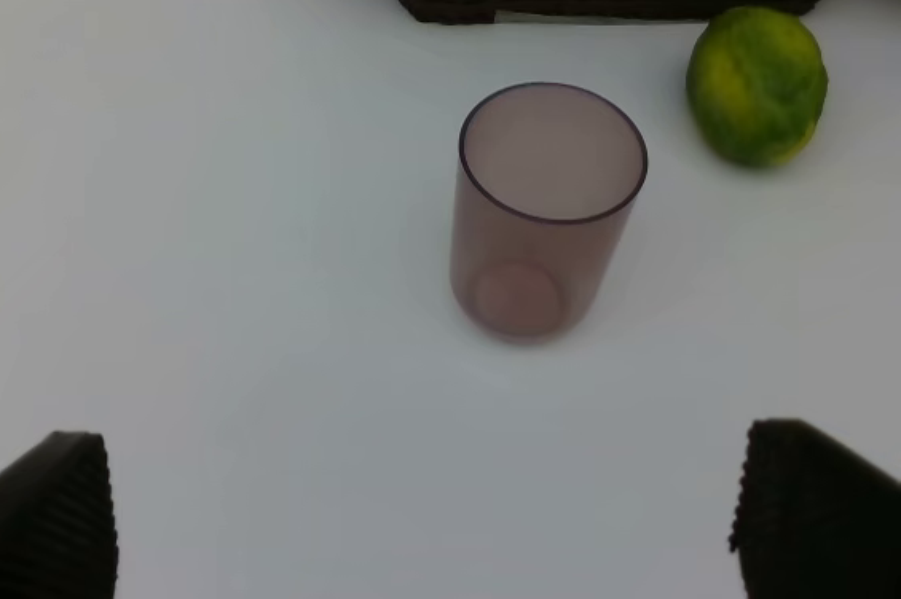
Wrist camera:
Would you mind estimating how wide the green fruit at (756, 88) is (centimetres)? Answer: approximately 6.2 centimetres
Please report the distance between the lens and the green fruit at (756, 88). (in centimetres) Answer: approximately 43.0 centimetres
